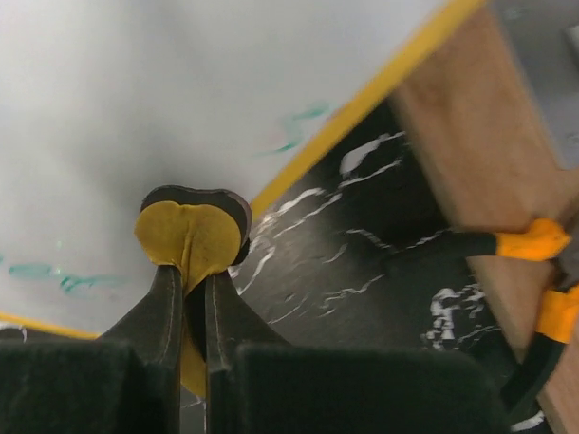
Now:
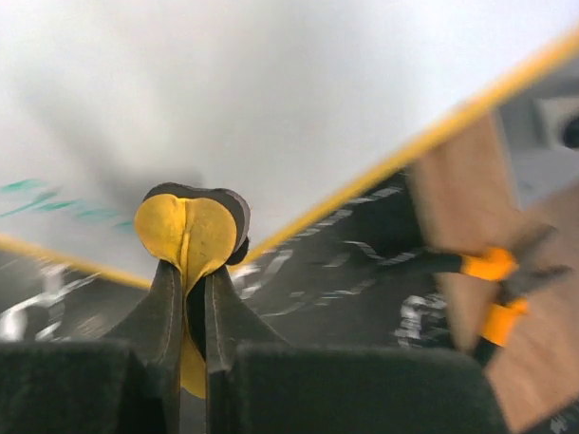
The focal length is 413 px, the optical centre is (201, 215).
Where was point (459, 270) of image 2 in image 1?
[495, 251]
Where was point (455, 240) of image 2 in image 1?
[481, 215]
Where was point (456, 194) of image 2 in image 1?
[474, 158]
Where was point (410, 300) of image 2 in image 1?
[441, 294]
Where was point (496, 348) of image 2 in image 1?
[559, 345]
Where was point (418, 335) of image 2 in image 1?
[451, 335]
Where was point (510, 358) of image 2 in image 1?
out of view
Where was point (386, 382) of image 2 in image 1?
on the gripper
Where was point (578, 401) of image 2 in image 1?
out of view
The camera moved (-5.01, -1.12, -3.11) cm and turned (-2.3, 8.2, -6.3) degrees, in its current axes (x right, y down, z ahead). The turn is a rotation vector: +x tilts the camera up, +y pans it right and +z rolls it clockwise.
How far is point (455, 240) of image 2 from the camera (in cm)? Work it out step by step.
Match in image 1: (481, 215)
Lens distortion: small
Without the rotation = (481, 215) rotated by (2.3, -8.2, 6.3) degrees = (401, 224)
Shift in x = 401 - 455 = -54 px
Pixels from centre = 401 - 201 = 200 px
Depth = (focal length * move right - pixels from centre * move ahead) / shift = (413 * (-5.01) - 200 * (-3.11)) / (-54) = (-2069.13 - (-622)) / (-54) = -1447.13 / (-54) = 26.8 cm
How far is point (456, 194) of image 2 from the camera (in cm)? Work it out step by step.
Match in image 1: (474, 158)
Lens distortion: small
Without the rotation = (474, 158) rotated by (2.3, -8.2, 6.3) degrees = (402, 171)
Shift in x = 402 - 456 = -54 px
Pixels from centre = 402 - 201 = 201 px
Depth = (focal length * move right - pixels from centre * move ahead) / shift = (413 * (-5.01) - 201 * (-3.11)) / (-54) = (-2069.13 - (-625.11)) / (-54) = -1444.02 / (-54) = 26.7 cm
